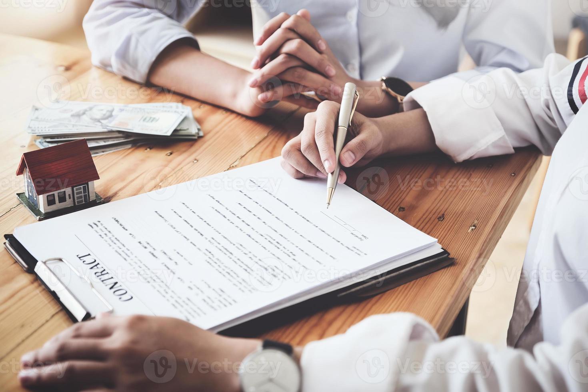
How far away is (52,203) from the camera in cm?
64

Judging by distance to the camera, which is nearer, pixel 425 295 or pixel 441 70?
pixel 425 295

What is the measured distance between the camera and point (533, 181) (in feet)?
7.98

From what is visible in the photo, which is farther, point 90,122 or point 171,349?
point 90,122

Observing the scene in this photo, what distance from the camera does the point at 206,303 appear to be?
0.50m

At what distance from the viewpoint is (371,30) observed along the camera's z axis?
1.22 meters

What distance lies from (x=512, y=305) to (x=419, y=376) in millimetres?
1466

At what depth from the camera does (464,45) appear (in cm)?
121

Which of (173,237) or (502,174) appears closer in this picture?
(173,237)

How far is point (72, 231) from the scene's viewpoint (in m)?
0.60

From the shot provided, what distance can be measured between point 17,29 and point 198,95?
1.70 meters

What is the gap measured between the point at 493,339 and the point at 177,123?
1.32 metres

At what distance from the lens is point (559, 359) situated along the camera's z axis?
44 centimetres

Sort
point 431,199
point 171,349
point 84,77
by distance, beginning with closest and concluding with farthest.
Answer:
point 171,349, point 431,199, point 84,77

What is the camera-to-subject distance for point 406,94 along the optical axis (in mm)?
967

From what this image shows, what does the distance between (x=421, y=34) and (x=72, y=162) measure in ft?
3.06

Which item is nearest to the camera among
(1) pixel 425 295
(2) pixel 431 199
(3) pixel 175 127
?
(1) pixel 425 295

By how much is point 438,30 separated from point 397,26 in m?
0.11

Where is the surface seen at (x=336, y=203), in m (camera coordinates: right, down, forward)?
(0.06, 0.01, 0.69)

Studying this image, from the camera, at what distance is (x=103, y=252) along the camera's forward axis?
1.85 ft

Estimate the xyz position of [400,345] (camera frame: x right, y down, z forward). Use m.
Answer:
(0.10, 0.14, 0.45)

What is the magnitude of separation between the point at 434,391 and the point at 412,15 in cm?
100

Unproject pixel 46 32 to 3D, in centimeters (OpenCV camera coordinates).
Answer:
(-121, -80, 228)
